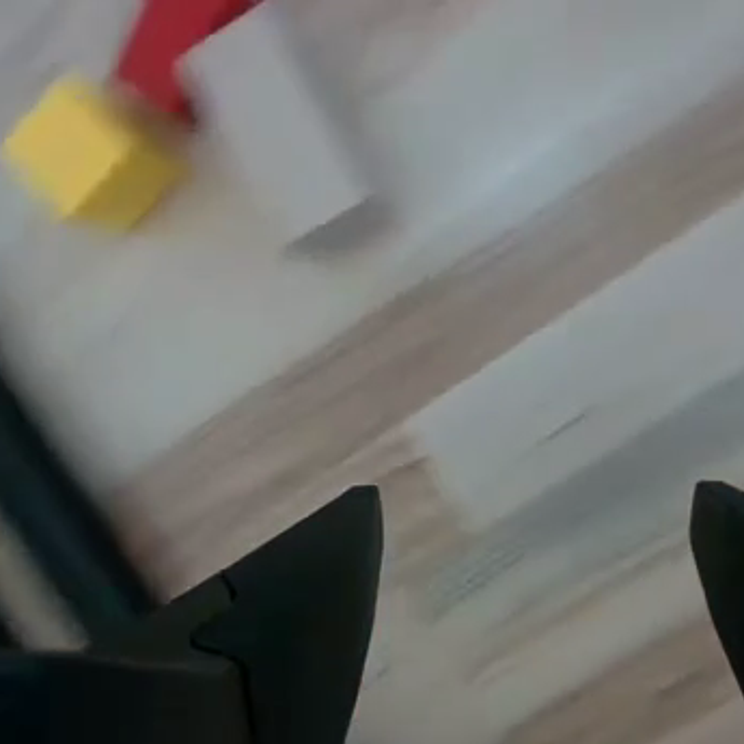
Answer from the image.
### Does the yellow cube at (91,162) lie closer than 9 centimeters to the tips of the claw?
nope

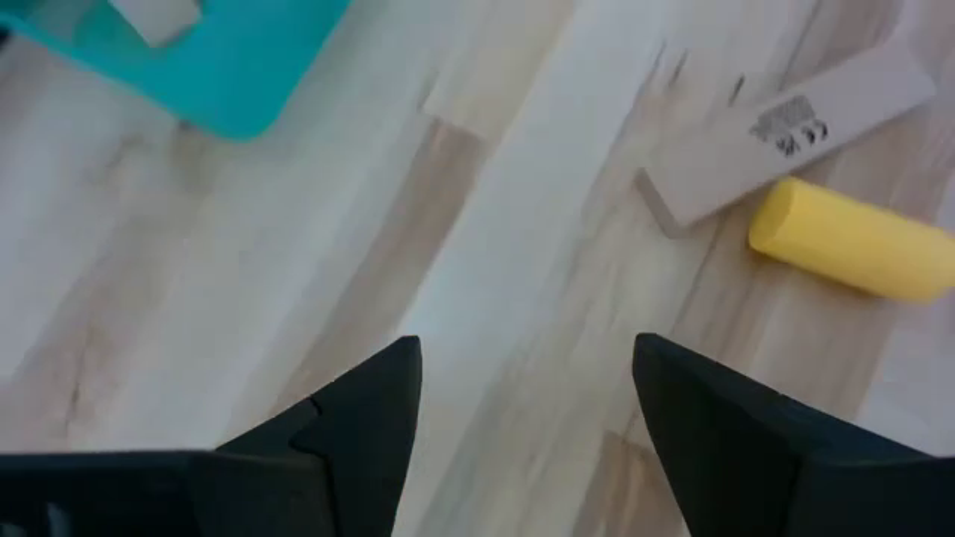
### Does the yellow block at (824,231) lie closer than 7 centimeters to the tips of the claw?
nope

